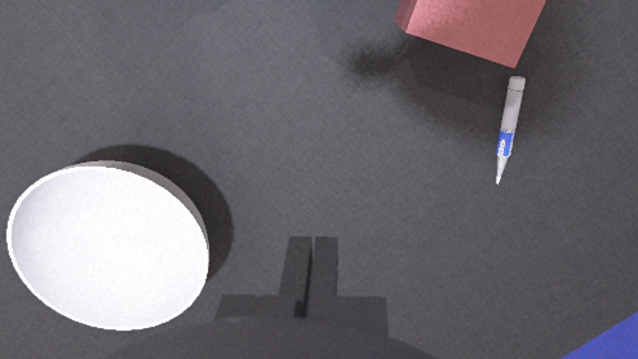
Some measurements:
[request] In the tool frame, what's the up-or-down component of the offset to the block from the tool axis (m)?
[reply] up 0.006
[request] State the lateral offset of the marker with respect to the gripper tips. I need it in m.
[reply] right 0.155
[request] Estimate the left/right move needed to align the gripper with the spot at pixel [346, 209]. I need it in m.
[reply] right 0.005
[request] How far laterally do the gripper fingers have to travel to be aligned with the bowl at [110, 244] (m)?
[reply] left 0.235
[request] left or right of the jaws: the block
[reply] right
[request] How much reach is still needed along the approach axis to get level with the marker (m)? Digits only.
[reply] 0.298
